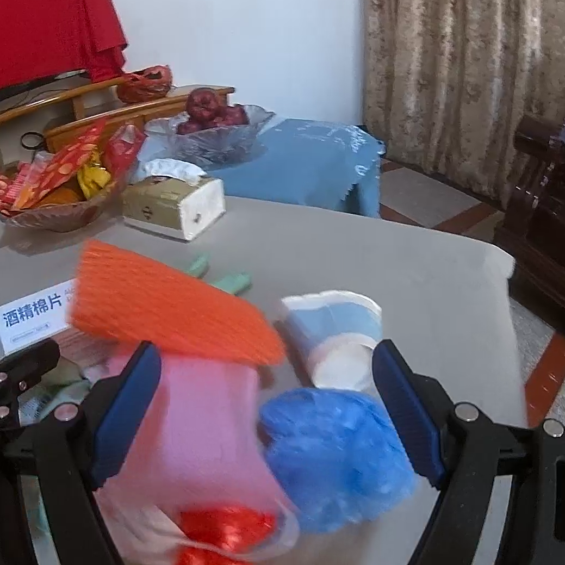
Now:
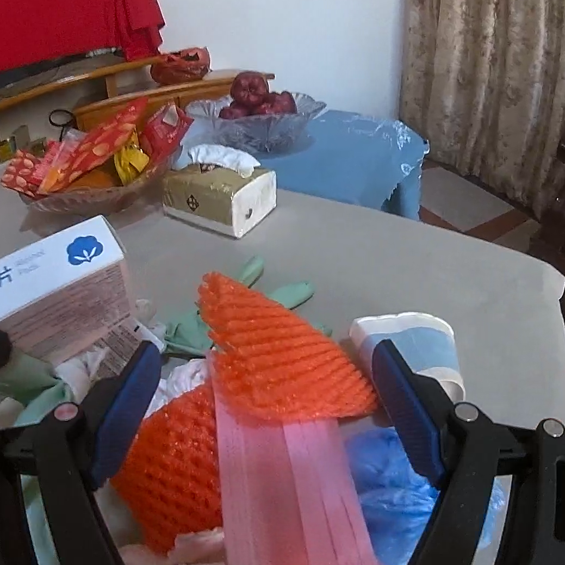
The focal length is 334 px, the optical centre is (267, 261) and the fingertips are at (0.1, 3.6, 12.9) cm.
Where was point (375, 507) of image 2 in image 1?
[288, 454]
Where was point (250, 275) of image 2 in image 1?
[195, 270]
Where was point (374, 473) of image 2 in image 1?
[287, 424]
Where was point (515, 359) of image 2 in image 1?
[451, 331]
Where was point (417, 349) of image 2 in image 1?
[334, 321]
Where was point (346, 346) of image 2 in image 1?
[278, 323]
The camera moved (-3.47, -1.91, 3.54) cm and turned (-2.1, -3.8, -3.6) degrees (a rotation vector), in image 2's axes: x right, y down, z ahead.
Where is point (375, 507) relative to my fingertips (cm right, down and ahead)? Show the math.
In image 1: (288, 454)
Lens distortion: too large to triangulate
Depth by eye ≈ 11.8 cm
Right of the camera ≈ 5.0 cm
Down from the camera ≈ 11.4 cm
From the fingertips = (right, down, depth) - fingertips = (5.0, 11.4, 11.8) - (0.1, 3.6, 12.9) = (4.9, 7.8, -1.1) cm
Between the fingers? no
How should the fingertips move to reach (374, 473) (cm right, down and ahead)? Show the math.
In image 1: (287, 424)
Lens distortion: too large to triangulate
Depth by eye ≈ 13.0 cm
Right of the camera ≈ 5.1 cm
Down from the camera ≈ 10.2 cm
From the fingertips = (right, down, depth) - fingertips = (5.1, 10.2, 13.0) - (0.1, 3.6, 12.9) = (5.0, 6.6, 0.1) cm
Between the fingers? no
